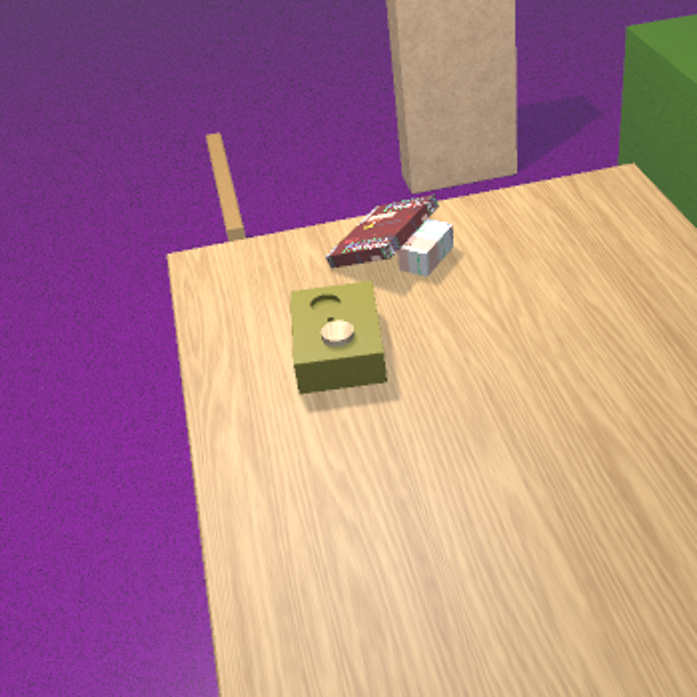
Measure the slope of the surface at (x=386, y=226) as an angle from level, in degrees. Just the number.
21

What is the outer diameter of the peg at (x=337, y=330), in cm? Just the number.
3.3

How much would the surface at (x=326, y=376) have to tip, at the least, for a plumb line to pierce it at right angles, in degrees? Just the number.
90

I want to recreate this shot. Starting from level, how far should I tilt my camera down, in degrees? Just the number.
38

